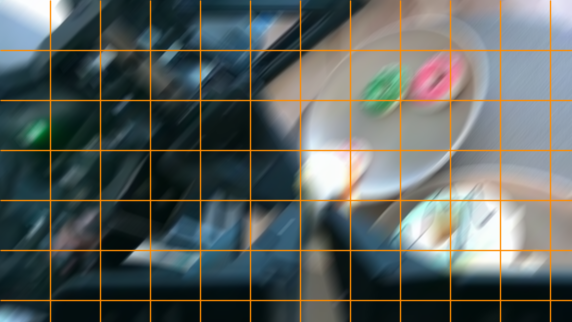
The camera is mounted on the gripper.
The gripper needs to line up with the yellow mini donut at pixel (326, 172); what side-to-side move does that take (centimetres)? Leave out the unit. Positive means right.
0.4
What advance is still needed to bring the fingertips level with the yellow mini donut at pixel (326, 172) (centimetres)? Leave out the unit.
1.1
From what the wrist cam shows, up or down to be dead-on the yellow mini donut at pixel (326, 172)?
up
